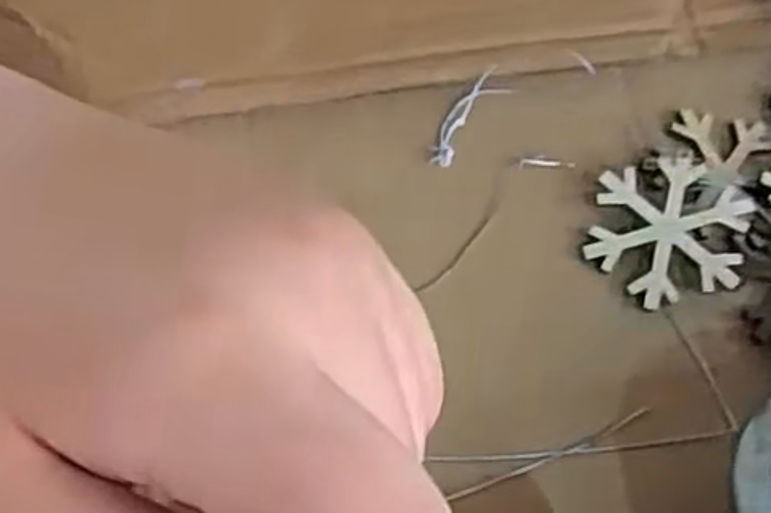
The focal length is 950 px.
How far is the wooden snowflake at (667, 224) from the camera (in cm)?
32.9
